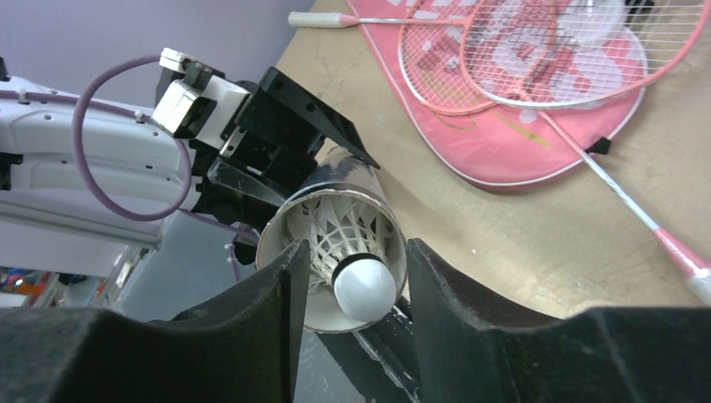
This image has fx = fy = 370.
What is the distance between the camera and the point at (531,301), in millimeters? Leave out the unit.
374
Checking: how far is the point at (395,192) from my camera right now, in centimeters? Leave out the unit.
50.5
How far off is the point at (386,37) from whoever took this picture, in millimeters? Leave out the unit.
585
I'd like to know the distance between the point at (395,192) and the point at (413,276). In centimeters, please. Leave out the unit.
38.1
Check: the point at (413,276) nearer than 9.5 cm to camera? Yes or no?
No.
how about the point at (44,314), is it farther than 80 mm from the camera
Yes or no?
No.
